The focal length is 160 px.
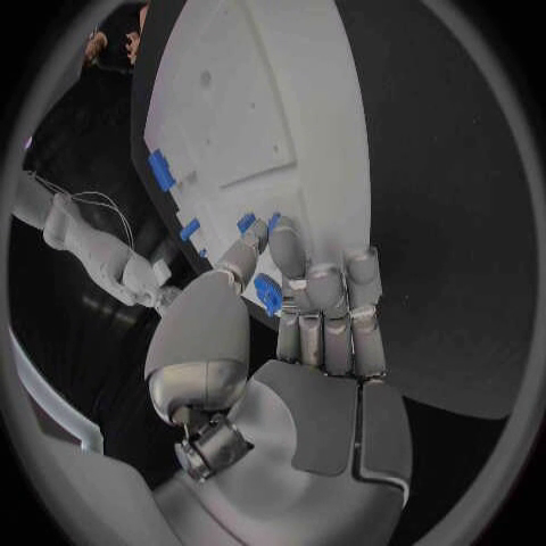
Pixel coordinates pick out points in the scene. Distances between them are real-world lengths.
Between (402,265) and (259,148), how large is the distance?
0.14 m

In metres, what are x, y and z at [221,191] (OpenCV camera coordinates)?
(-0.065, -0.081, 0.174)

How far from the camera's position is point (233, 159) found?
0.12 m

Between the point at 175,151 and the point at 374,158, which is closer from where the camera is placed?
the point at 374,158

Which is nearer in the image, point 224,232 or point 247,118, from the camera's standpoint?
point 247,118

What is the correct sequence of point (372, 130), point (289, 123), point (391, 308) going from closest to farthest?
point (372, 130), point (289, 123), point (391, 308)

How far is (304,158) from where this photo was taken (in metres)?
0.10

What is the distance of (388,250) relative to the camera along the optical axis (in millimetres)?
103

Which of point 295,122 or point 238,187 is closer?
point 295,122

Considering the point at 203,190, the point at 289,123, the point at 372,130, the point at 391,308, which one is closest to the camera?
the point at 372,130

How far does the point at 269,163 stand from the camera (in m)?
0.11

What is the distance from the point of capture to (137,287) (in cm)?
26.8

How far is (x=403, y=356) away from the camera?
0.15 metres

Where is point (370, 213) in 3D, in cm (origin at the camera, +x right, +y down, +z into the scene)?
(7.0, -3.5, 9.6)

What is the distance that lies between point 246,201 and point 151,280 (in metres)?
0.32

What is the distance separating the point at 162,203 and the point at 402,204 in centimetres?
59.2

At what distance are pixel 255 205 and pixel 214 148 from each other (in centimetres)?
6.5

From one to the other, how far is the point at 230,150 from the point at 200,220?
15.0 centimetres

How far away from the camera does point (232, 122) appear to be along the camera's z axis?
10.0 cm

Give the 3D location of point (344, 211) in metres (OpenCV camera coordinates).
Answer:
(0.053, -0.038, 0.106)

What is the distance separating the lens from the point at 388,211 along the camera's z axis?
87 millimetres

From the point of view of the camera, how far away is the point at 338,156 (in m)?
0.09

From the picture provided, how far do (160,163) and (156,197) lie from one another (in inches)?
13.26
